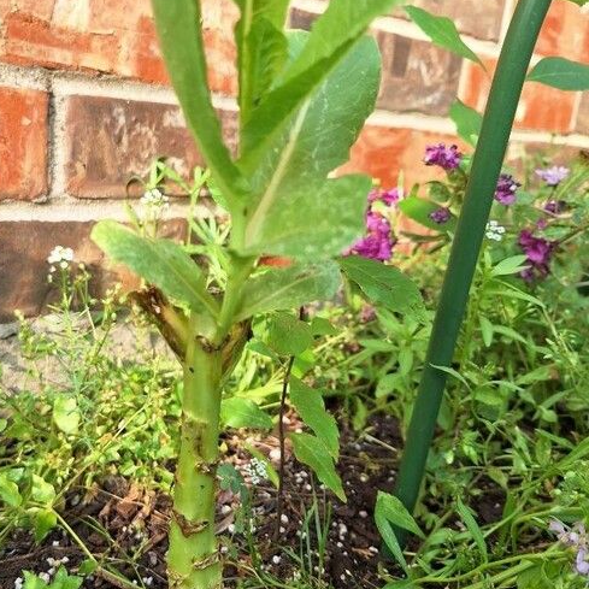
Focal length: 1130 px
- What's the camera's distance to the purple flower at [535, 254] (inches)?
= 33.2
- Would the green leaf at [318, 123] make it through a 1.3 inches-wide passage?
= nope
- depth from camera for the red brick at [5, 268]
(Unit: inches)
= 29.9
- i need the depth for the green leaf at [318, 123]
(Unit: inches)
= 20.9
